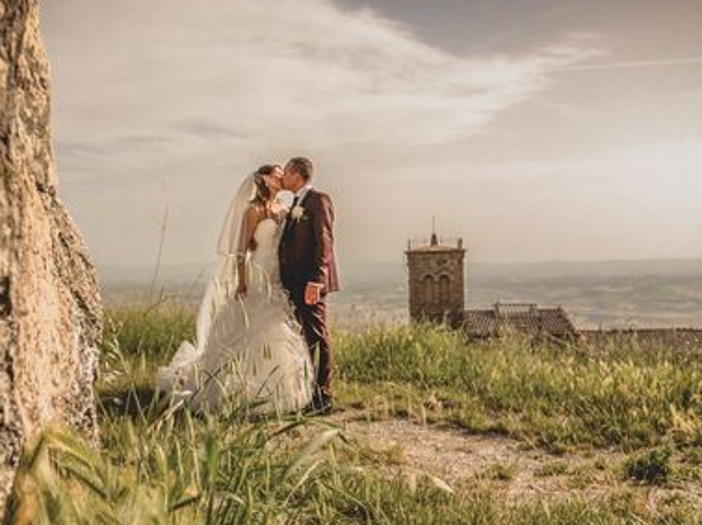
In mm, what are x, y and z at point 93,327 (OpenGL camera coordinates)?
(-1875, -482, -4751)

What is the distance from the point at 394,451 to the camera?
5191mm

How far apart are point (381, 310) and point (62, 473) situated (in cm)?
780

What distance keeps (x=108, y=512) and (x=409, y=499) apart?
244 centimetres

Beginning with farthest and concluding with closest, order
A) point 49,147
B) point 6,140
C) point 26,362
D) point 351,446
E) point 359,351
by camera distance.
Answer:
point 359,351 > point 351,446 > point 49,147 > point 26,362 > point 6,140

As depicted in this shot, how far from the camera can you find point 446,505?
3774 millimetres

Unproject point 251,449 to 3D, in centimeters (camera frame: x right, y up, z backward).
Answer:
(-39, -74, -252)

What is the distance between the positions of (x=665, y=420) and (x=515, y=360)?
235 cm

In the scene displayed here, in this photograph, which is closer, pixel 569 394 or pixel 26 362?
pixel 26 362

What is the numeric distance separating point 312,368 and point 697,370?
14.3 feet

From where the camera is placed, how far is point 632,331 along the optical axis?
921 cm

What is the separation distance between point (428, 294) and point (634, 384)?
49.2 metres

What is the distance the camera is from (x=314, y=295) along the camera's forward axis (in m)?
7.15

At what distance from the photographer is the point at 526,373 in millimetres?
7524

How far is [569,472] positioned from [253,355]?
3.03 m

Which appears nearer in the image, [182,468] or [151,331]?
[182,468]

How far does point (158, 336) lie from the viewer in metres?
9.06

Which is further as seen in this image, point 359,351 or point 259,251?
point 359,351

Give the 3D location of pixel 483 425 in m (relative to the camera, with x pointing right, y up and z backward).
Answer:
(1.29, -1.60, -6.23)

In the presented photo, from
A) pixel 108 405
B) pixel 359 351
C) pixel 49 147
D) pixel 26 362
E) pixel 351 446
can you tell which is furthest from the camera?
pixel 359 351

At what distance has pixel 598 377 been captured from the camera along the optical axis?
7.01 metres

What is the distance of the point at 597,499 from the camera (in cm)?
417

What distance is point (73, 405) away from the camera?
115 inches
